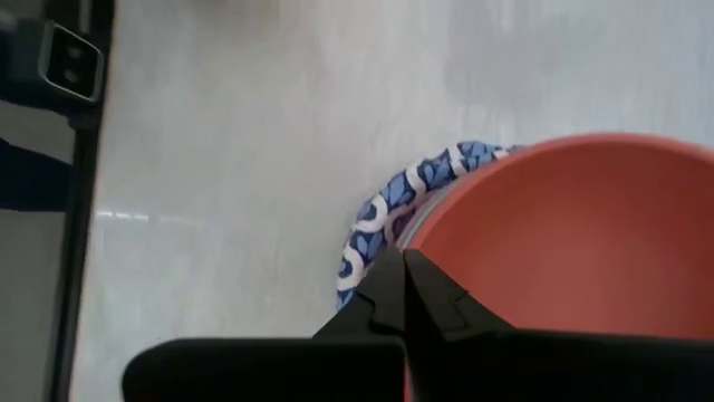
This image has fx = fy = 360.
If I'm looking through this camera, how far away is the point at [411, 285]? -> ~0.083 meters
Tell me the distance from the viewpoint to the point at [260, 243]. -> ~0.268 meters
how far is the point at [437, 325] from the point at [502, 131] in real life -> ~0.240 meters
